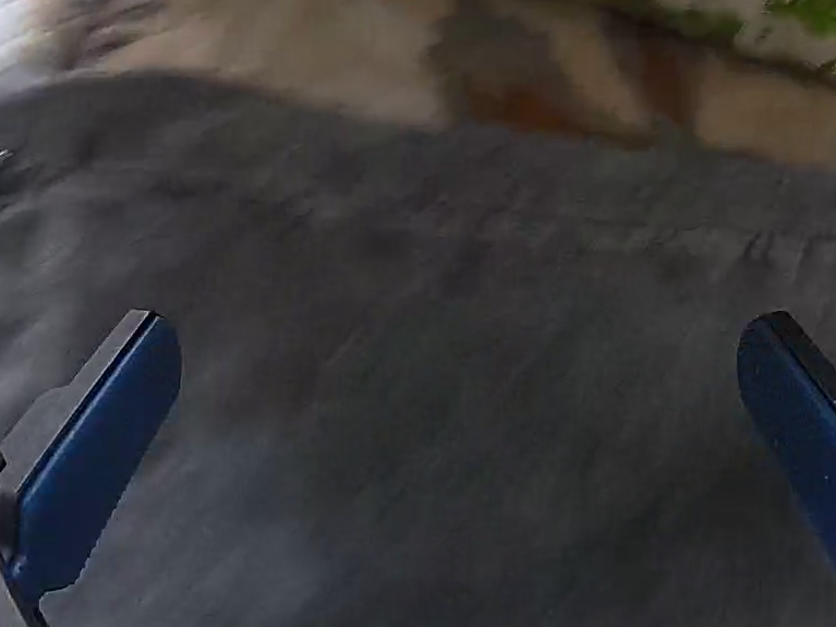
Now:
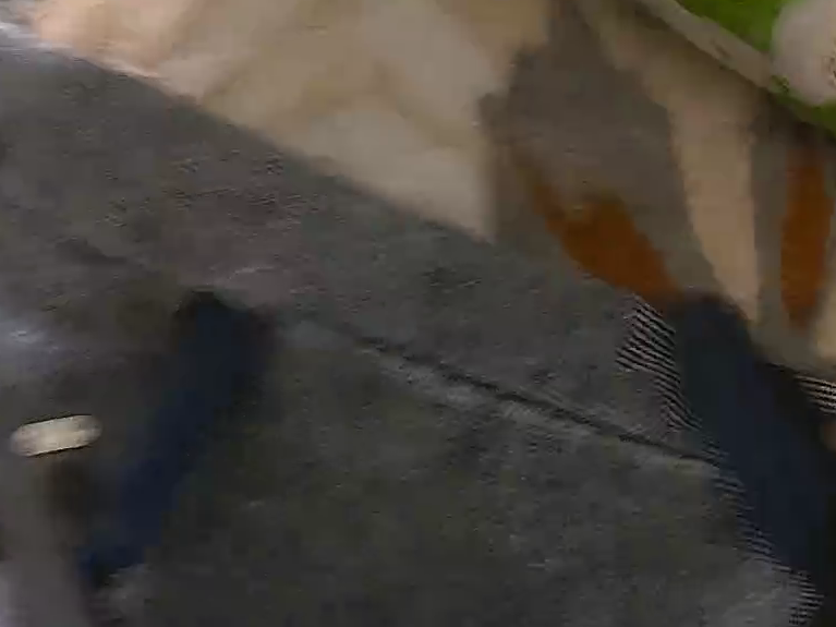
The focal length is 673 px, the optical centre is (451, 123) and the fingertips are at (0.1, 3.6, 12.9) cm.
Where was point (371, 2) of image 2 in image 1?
[340, 12]
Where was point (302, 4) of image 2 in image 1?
[295, 22]
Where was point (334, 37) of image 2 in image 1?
[322, 36]
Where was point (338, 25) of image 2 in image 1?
[323, 29]
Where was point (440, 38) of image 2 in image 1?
[390, 21]
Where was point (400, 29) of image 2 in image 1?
[363, 22]
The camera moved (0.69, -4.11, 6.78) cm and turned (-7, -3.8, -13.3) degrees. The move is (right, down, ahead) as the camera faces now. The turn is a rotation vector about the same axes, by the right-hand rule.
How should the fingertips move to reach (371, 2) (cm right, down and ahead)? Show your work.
Match in image 1: (340, 12)
Lens distortion: small
Without the rotation = (340, 12) rotated by (7, 3.8, 13.3) degrees = (421, -91)
Parallax in y = -91 - 2 = -93 px
Pixels from centre = -91 - 123 = -214 px
Depth = (focal length · move down - pixels from centre · move ahead) / parallax = (673 · (-4.11) - (-214) · 6.78) / (-93) = (-2766.03 - (-1450.92)) / (-93) = -1315.11 / (-93) = 14.1 cm
Right of the camera = (x - centre x) · depth / focal length = (371 - 451) · 14.1 / 673 = -1.7 cm
Down from the camera = (y - centre y) · depth / focal length = (2 - 123) · 14.1 / 673 = -2.5 cm
From the fingertips = (right, down, depth) - fingertips = (-1.7, -2.5, 14.1) - (0.1, 3.6, 12.9) = (-1.8, -6.1, 1.2) cm
Is that point where the fingertips would close? no
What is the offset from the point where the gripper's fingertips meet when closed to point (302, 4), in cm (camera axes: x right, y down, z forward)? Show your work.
Match in image 1: (295, 22)
Lens distortion: small
Without the rotation = (295, 22) rotated by (7, 3.8, 13.3) degrees = (375, -91)
Parallax in y = -91 - 4 = -95 px
Pixels from centre = -91 - 123 = -214 px
Depth = (focal length · move down - pixels from centre · move ahead) / parallax = (673 · (-4.11) - (-214) · 6.78) / (-95) = (-2766.03 - (-1450.92)) / (-95) = -1315.11 / (-95) = 13.8 cm
Right of the camera = (x - centre x) · depth / focal length = (302 - 451) · 13.8 / 673 = -3.1 cm
Down from the camera = (y - centre y) · depth / focal length = (4 - 123) · 13.8 / 673 = -2.4 cm
From the fingertips = (right, down, depth) - fingertips = (-3.1, -2.4, 13.8) - (0.1, 3.6, 12.9) = (-3.2, -6.0, 0.9) cm
Is that point where the fingertips would close? no
